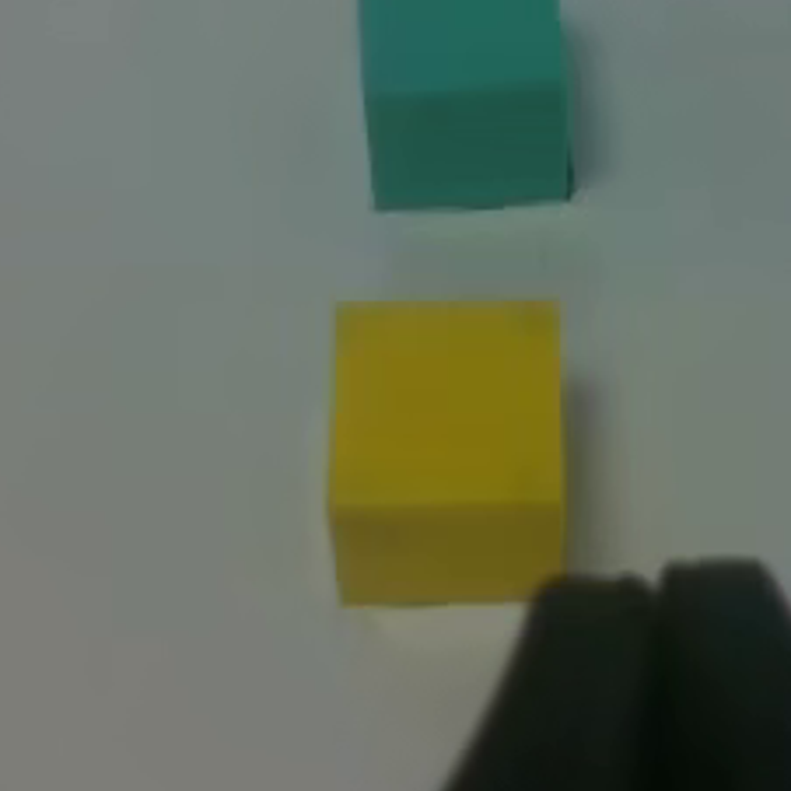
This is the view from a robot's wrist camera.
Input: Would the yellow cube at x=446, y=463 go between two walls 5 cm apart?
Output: yep
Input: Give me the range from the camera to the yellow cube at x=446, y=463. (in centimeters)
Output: around 36.1 cm
